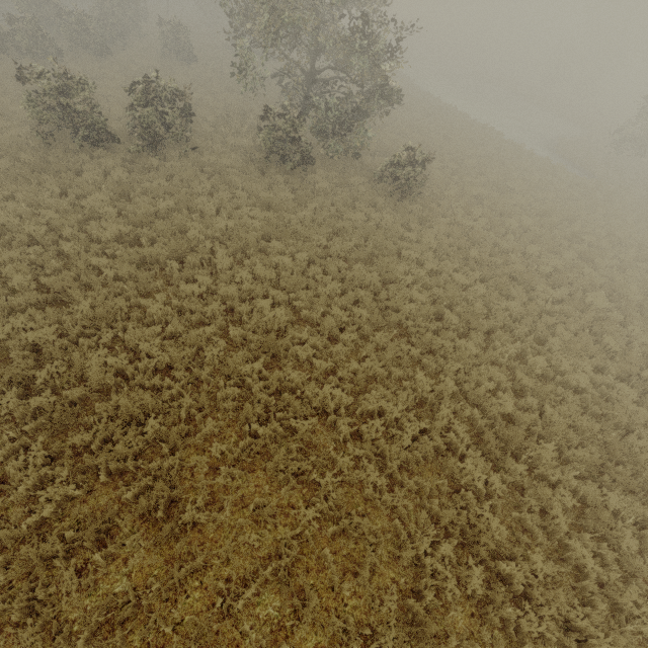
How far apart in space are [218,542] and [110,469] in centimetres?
231

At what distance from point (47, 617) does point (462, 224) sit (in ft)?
57.5

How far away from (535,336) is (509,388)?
3.21 meters

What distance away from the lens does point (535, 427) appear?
25.6 ft

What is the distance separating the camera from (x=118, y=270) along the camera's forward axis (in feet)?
28.5

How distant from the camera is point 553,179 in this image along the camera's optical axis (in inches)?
901

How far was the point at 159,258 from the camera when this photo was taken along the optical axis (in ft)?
32.3

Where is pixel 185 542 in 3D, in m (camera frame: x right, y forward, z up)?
(-2.33, 5.46, -3.68)

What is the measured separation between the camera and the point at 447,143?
24.2 meters

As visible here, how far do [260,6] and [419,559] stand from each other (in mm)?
18558

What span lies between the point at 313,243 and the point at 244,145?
8791 mm

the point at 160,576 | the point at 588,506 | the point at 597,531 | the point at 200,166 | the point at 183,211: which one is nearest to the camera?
the point at 160,576

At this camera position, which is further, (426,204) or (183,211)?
(426,204)

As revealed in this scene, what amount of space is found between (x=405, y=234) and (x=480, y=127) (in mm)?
23854

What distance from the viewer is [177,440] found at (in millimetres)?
6125

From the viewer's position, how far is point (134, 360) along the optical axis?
7.61 metres

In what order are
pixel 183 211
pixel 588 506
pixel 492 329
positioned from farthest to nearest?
1. pixel 183 211
2. pixel 492 329
3. pixel 588 506

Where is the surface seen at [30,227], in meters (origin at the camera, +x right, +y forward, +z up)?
(-8.31, 9.19, 2.74)

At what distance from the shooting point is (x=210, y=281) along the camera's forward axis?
367 inches

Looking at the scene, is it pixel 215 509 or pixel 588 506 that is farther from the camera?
pixel 588 506

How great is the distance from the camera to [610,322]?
36.9 ft

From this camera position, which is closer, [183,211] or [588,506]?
[588,506]
